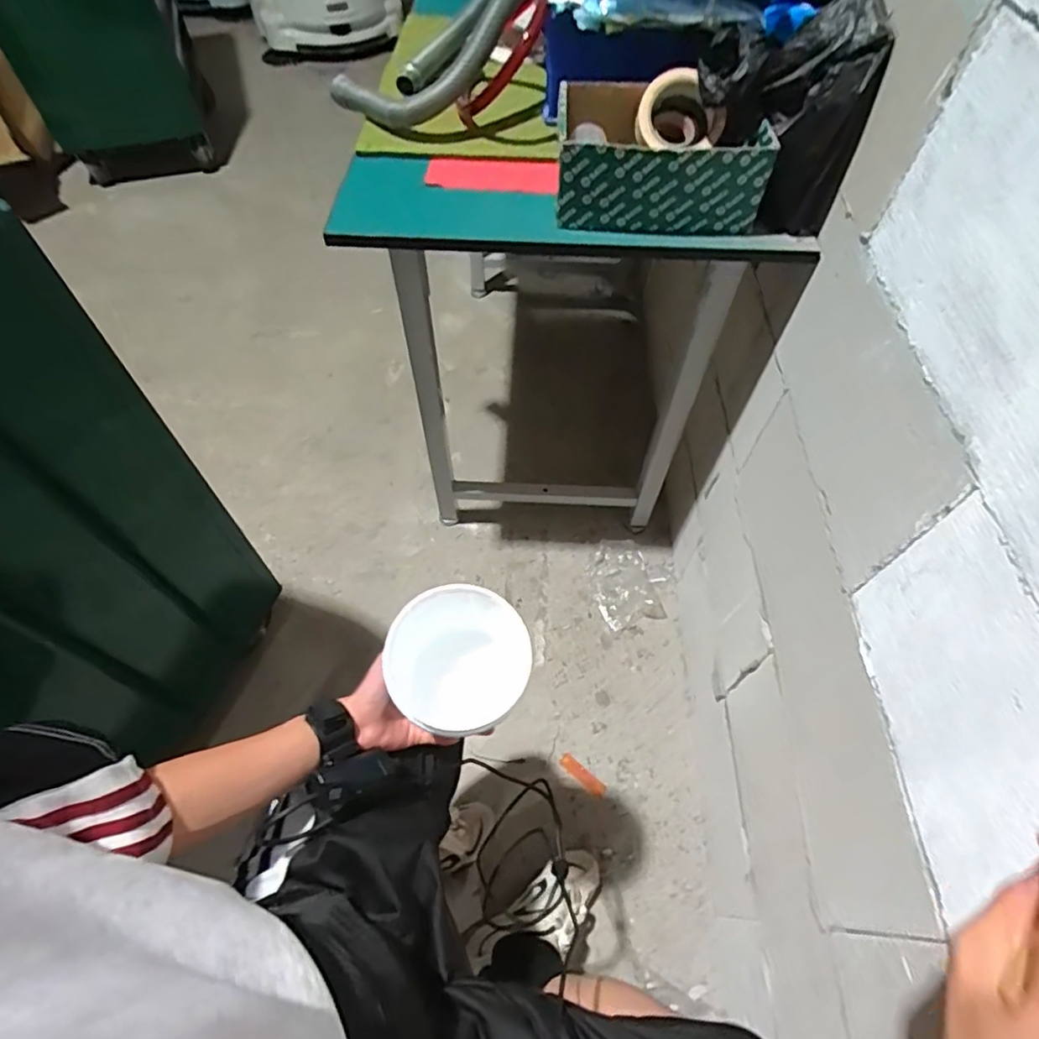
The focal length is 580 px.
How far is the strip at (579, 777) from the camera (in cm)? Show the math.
Endpoints: (560, 757), (604, 795)
True size ≈ 10.9 cm
Apparent size = √((604 - 560)² + (795 - 757)²) = 58 px
Depth = focal length · true size / apparent size = 580 · 10.9 / 58 = 109.0 cm
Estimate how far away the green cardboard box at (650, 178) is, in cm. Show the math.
Endpoints: (559, 157), (777, 157)
True size ≈ 26.3 cm
Apparent size = 777 - 559 = 218 px
Depth = focal length · true size / apparent size = 580 · 26.3 / 218 = 70.0 cm
